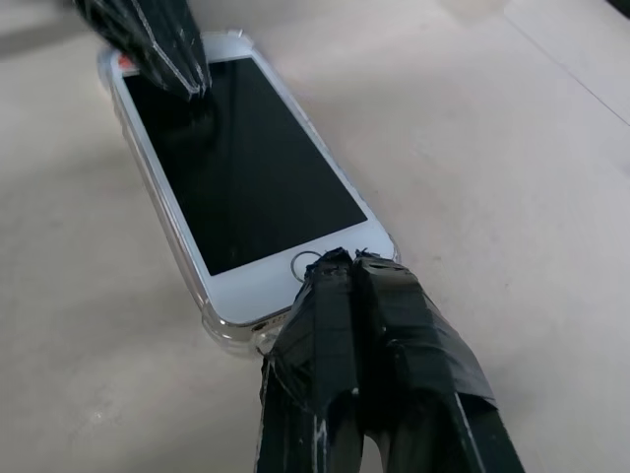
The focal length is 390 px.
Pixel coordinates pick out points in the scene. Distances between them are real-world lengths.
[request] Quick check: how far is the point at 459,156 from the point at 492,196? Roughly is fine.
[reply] approx 0.02 meters
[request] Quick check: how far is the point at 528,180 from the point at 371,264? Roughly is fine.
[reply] approx 0.09 meters
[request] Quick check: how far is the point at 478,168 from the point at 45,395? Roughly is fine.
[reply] approx 0.15 meters
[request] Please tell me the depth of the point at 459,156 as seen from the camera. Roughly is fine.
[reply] Close to 0.14 meters.
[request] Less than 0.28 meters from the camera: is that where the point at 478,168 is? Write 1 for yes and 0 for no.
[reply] 1
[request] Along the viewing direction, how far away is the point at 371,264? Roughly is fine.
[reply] Somewhere near 0.08 meters.
